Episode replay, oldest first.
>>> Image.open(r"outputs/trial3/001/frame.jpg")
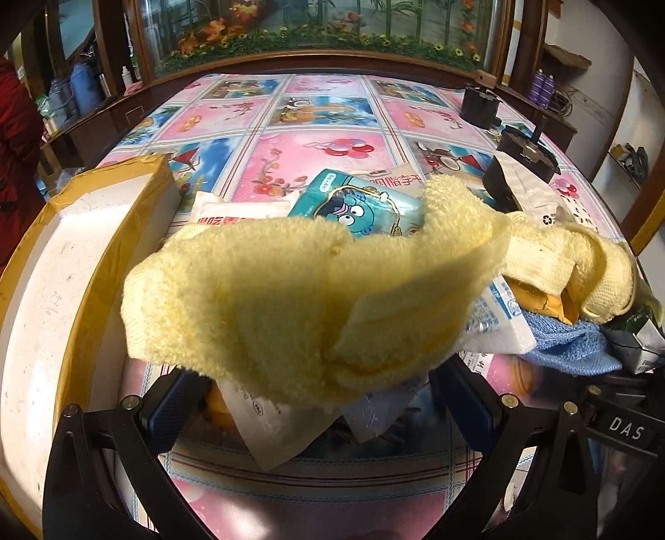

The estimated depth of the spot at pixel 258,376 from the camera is 6.3 centimetres.
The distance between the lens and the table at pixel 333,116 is 26.5 centimetres.
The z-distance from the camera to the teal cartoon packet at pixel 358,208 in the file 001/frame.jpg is 13.1 centimetres.
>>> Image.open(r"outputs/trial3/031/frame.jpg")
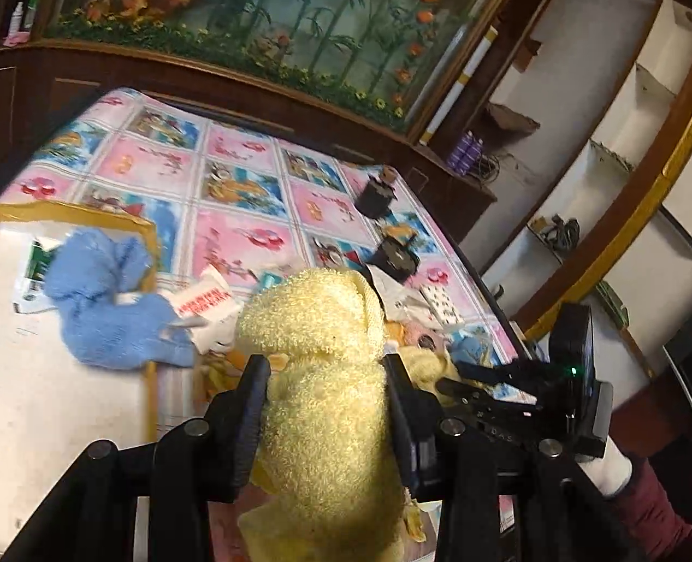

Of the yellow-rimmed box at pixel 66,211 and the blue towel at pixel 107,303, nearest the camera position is the blue towel.
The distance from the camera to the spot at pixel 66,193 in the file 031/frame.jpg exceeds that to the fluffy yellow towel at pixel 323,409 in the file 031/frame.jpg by 18.6 centimetres.
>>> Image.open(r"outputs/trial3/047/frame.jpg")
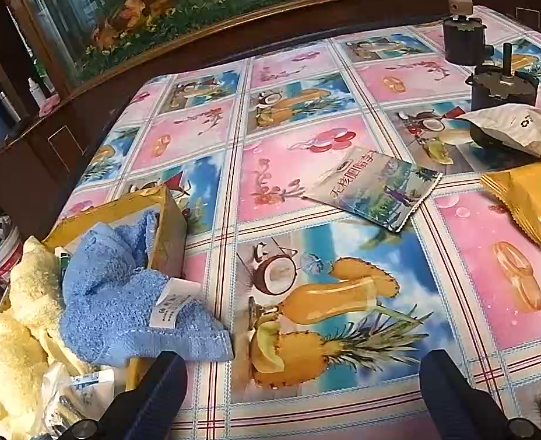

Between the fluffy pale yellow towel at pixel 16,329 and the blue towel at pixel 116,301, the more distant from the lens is the fluffy pale yellow towel.
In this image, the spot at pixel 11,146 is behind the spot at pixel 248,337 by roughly 100.8 centimetres.
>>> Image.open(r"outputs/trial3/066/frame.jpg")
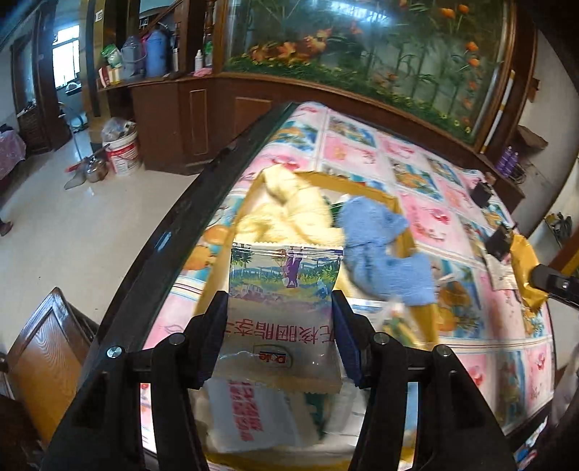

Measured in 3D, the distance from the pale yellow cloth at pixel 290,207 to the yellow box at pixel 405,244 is 13.7 centimetres.
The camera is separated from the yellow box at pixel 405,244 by 22.3 centimetres.
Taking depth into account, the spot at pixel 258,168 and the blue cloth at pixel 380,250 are 21.8 centimetres apart.
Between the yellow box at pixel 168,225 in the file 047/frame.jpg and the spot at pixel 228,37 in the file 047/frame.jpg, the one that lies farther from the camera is the spot at pixel 228,37 in the file 047/frame.jpg.
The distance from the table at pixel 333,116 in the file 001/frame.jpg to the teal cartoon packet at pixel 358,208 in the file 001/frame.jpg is 20.3 centimetres.
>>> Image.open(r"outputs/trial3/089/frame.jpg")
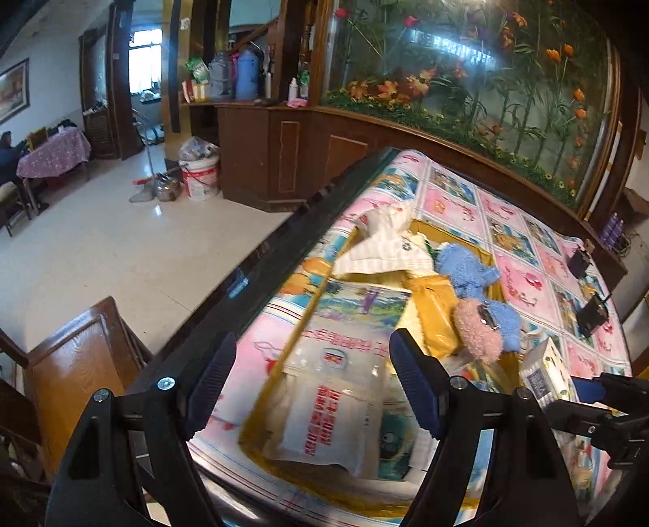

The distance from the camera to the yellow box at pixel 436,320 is 18.0 centimetres.
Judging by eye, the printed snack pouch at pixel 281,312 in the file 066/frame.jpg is 10.7 centimetres from the camera.
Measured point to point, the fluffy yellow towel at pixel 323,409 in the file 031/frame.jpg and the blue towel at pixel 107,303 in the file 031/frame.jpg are 18.3 centimetres apart.
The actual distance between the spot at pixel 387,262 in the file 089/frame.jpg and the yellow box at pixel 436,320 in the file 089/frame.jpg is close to 6.5 centimetres.
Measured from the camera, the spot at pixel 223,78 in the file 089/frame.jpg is 114.4 centimetres away.
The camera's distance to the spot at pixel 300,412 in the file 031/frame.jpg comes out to 9.5 centimetres.
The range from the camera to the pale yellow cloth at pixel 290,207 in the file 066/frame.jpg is 20.4 centimetres.
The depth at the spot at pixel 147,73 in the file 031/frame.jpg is 93.0 centimetres.
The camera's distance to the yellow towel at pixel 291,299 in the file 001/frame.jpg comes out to 6.0 centimetres.
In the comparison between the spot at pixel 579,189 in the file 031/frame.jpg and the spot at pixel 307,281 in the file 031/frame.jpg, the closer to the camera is the spot at pixel 307,281 in the file 031/frame.jpg.
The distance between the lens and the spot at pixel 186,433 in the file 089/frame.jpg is 5.6 centimetres.
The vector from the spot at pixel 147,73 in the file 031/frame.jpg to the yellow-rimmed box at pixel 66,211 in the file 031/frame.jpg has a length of 112.0 centimetres.
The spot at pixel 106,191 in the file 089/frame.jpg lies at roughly 182.4 centimetres from the camera.
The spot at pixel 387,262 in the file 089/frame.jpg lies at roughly 17.4 centimetres from the camera.
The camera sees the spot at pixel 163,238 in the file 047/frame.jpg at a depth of 24.5 centimetres.
